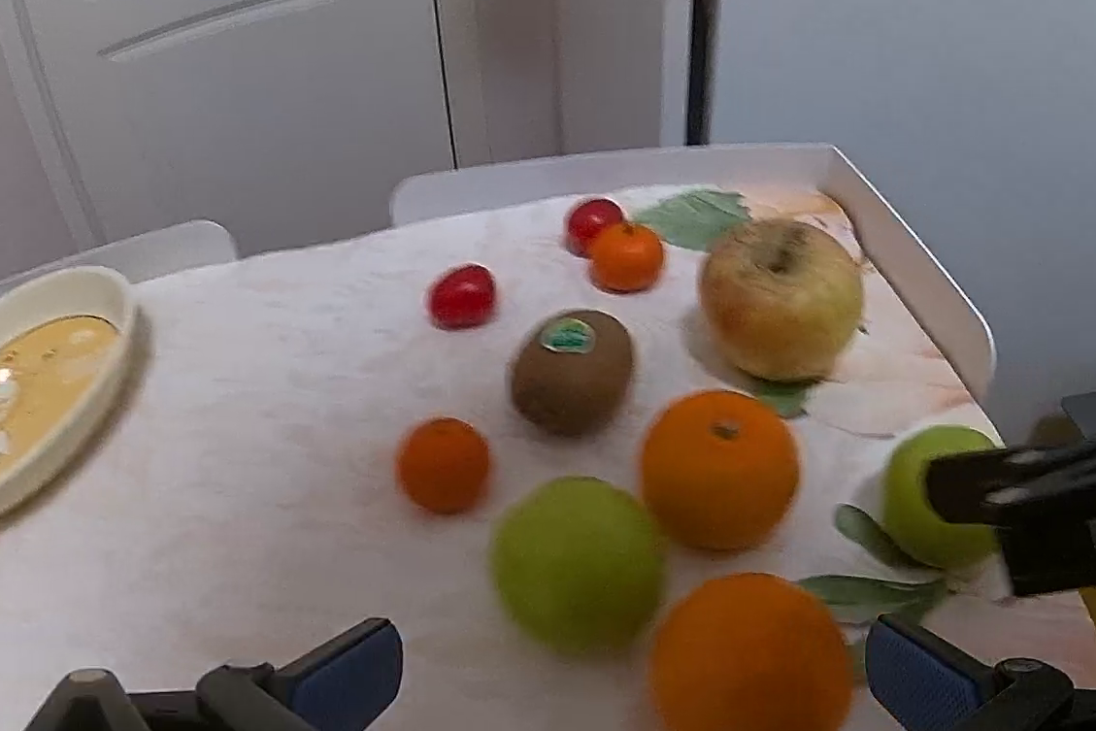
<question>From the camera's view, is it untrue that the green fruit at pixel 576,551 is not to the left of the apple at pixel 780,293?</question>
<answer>yes</answer>
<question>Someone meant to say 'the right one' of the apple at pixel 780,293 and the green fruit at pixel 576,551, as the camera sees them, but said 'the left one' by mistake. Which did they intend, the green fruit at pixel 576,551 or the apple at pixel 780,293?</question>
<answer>the apple</answer>
